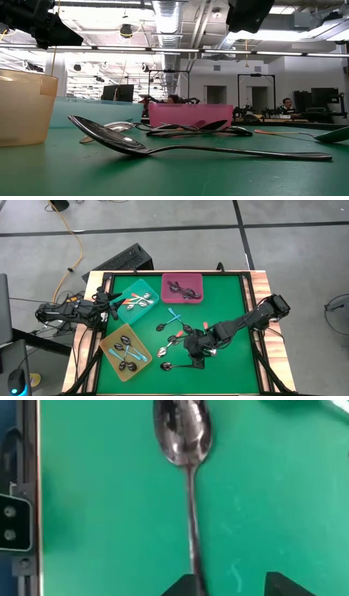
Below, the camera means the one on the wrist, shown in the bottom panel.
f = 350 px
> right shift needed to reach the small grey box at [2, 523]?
Nope.
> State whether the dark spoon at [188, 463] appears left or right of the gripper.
Left.
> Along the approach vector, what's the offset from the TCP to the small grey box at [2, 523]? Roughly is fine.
About 6 inches.
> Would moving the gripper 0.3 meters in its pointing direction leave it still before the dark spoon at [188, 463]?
Nope.
